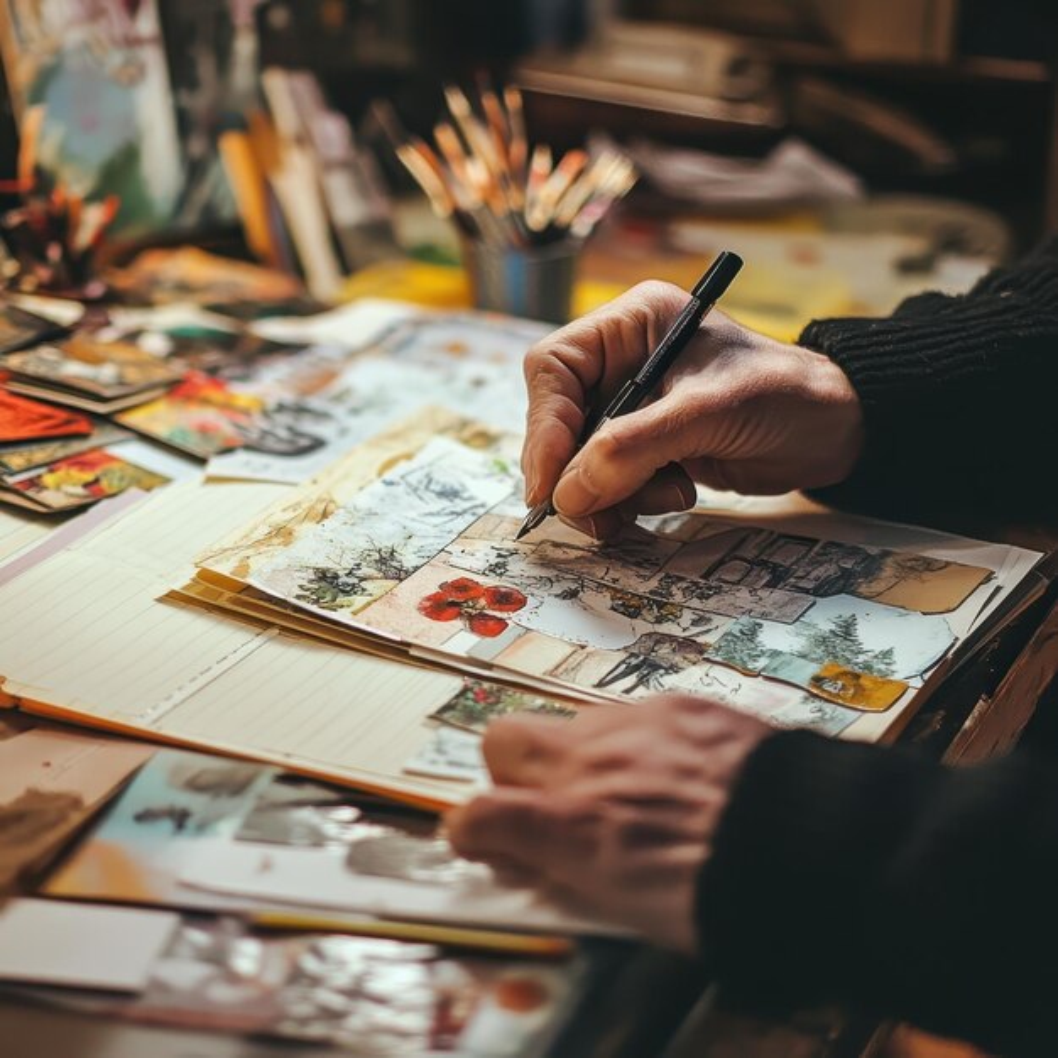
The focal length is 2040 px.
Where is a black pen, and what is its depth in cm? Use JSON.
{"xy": [653, 365], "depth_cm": 71.3}
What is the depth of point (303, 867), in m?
0.563
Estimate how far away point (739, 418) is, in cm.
71.2
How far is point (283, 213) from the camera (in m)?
1.024
